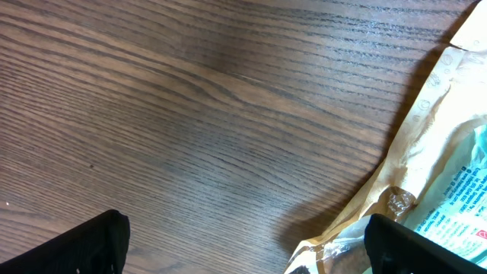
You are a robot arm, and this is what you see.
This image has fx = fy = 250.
Q1. Say whether the beige packet is less than 7in from the pincer tips.
A1. yes

